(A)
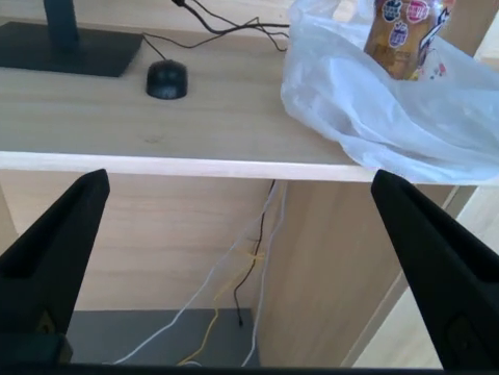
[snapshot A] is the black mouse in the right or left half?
left
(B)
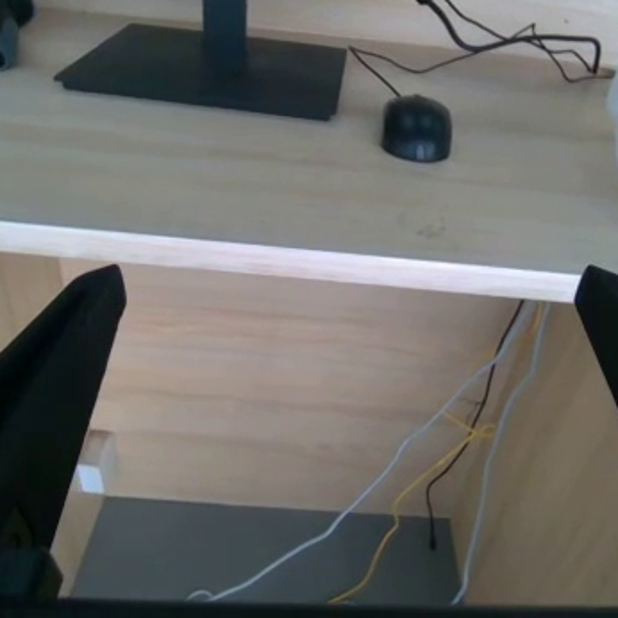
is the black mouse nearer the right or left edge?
right
